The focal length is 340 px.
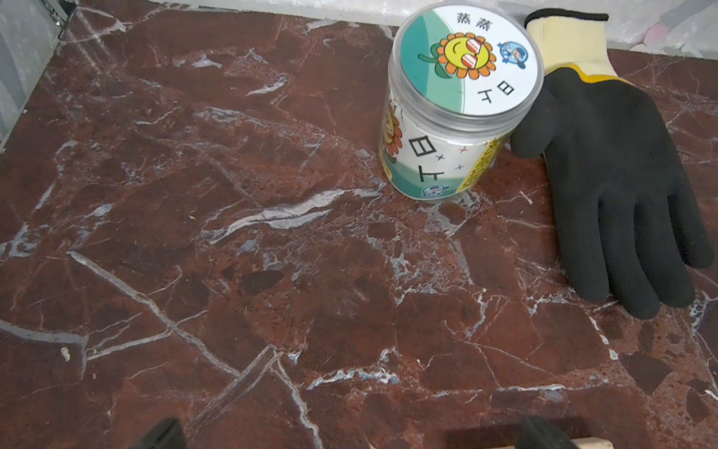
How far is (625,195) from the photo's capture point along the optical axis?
233mm

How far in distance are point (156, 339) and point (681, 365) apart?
33.5 centimetres

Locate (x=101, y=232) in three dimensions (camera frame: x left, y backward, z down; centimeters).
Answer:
(17.8, -22.9, 0.6)

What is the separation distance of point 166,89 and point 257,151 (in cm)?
9.7

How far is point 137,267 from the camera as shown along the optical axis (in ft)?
0.726

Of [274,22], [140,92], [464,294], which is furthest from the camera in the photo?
[274,22]

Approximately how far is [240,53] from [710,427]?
41.9cm

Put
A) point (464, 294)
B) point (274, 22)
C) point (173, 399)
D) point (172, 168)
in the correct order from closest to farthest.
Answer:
point (173, 399) < point (464, 294) < point (172, 168) < point (274, 22)

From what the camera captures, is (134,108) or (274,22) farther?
(274,22)

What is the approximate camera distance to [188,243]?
9.06 inches

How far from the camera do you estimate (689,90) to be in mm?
315

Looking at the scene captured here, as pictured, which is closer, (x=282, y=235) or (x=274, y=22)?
(x=282, y=235)

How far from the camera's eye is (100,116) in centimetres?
26.7

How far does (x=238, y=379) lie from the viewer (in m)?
0.198

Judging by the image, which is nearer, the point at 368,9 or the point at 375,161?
the point at 375,161

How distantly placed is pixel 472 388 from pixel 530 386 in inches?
1.44

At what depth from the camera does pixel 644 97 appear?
0.896ft

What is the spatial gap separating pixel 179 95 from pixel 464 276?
0.260 m

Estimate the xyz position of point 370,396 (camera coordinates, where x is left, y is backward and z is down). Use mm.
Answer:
(-6, -200, 97)

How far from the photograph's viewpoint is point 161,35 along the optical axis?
11.93 inches

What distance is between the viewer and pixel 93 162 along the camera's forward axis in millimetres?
250

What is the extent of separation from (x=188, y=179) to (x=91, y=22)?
0.605 ft

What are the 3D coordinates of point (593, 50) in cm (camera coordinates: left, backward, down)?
(-20.4, -30.9, -14.2)
